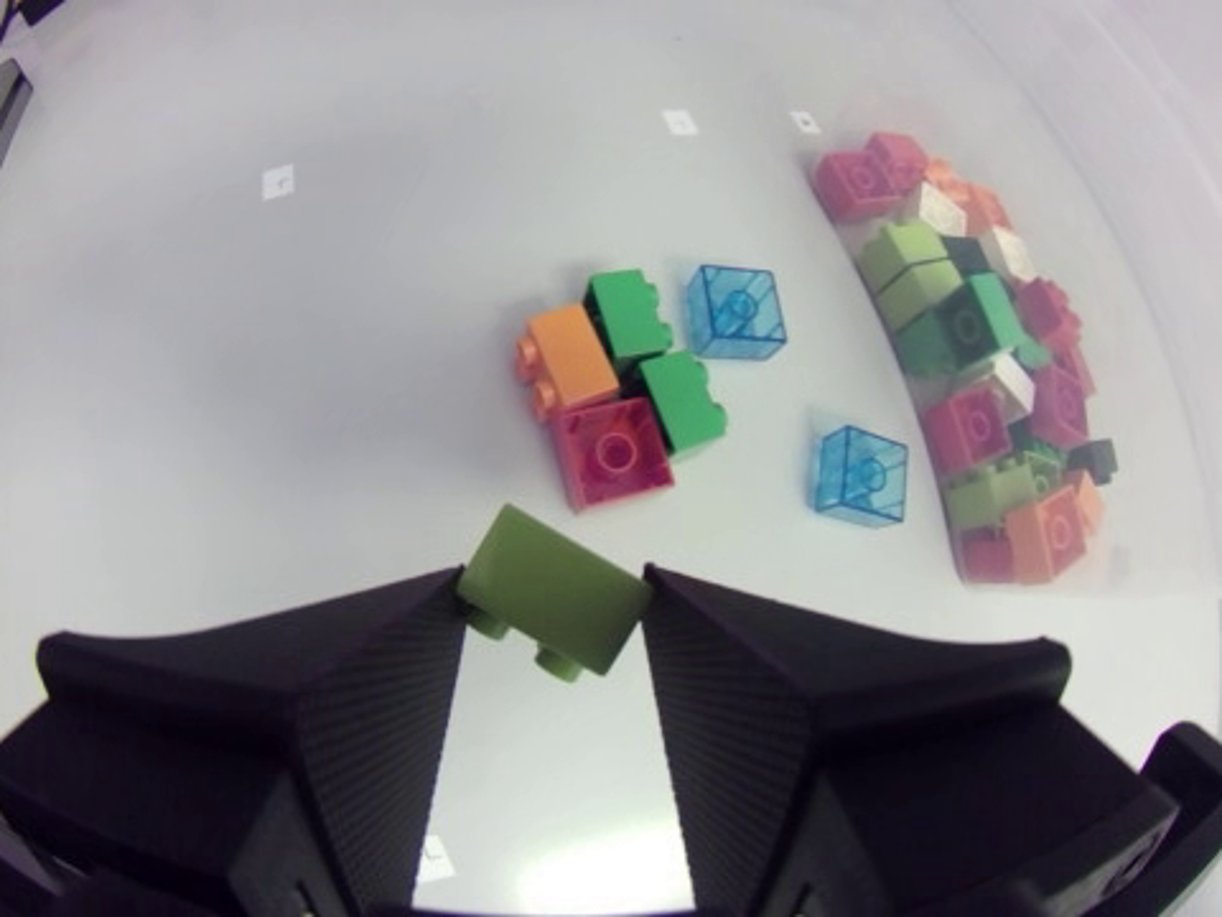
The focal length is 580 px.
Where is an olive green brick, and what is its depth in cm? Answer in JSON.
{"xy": [558, 584], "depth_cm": 9.9}
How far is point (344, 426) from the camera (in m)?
0.198
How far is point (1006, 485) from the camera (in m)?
0.177
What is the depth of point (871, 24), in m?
0.346
